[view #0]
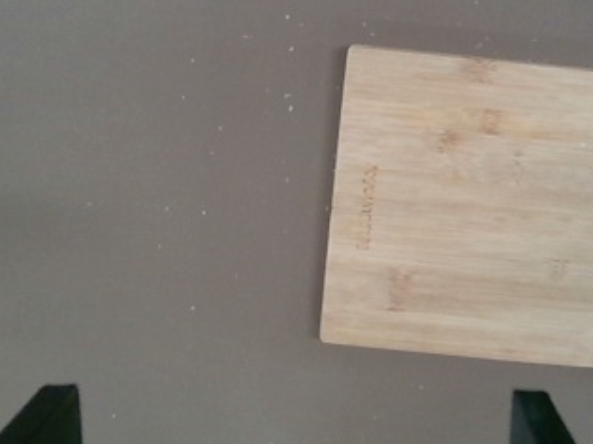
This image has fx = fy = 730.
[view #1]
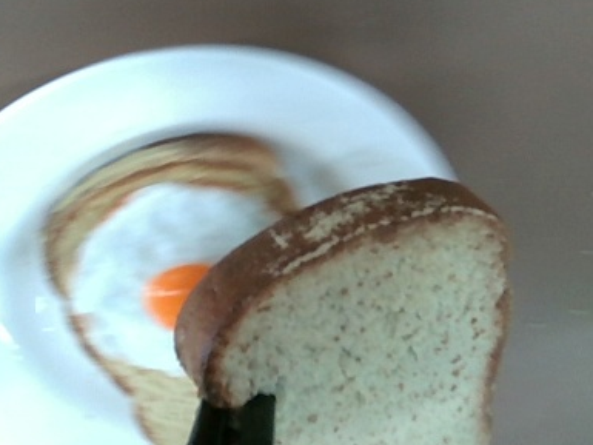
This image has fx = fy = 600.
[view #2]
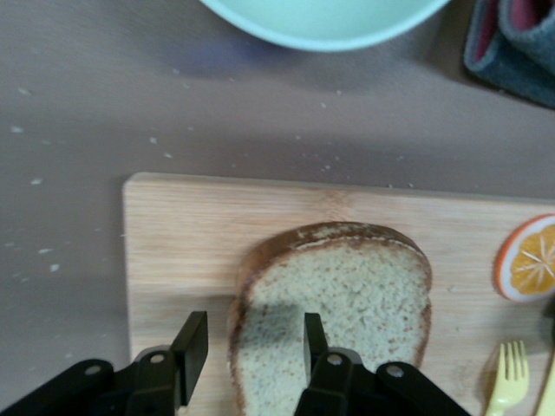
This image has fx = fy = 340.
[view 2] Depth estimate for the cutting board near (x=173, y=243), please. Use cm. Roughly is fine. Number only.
16
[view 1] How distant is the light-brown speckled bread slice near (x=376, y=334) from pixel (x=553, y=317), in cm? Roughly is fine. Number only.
22
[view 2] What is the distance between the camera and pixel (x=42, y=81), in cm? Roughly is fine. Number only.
14
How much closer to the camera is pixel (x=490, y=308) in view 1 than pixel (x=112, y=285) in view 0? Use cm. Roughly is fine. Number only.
43
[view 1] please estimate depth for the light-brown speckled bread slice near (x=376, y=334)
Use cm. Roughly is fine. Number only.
16
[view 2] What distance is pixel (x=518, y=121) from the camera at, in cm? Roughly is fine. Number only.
19
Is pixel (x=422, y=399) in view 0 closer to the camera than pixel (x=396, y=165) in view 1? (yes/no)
no
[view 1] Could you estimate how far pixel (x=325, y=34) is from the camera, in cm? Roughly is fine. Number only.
23
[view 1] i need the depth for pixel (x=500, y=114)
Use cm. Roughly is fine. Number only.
26
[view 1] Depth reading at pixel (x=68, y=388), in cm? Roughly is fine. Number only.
27
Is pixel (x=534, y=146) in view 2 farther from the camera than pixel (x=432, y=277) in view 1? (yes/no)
yes
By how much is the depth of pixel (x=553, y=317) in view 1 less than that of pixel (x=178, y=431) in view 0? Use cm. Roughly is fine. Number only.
31
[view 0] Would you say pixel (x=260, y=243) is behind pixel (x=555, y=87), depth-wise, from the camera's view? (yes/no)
yes
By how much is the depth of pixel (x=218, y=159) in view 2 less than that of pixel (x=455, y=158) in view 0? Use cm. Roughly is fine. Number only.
37
